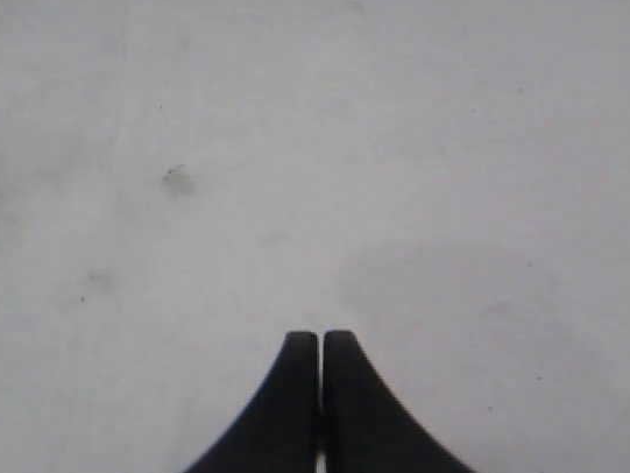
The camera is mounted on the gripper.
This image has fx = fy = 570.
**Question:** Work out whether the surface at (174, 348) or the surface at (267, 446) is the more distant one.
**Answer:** surface at (174, 348)

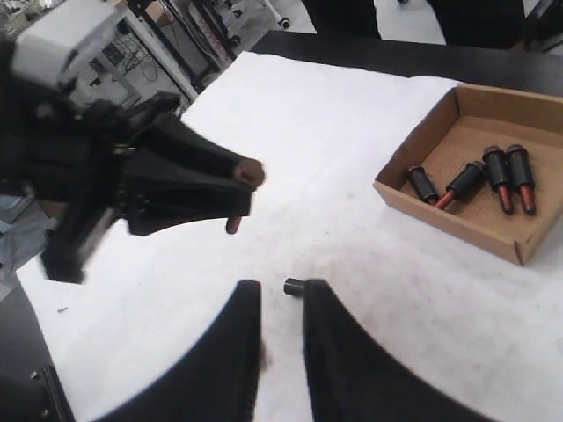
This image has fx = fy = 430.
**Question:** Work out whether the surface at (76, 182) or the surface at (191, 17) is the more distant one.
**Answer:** surface at (191, 17)

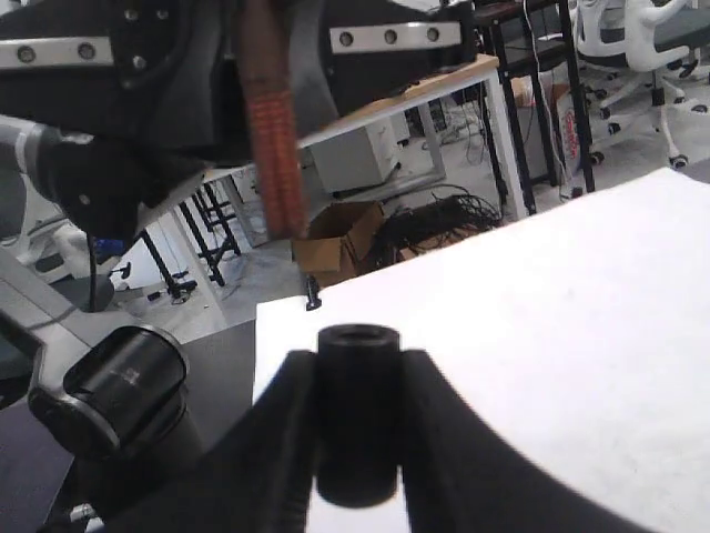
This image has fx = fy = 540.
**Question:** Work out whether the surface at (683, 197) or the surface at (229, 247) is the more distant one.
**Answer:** surface at (229, 247)

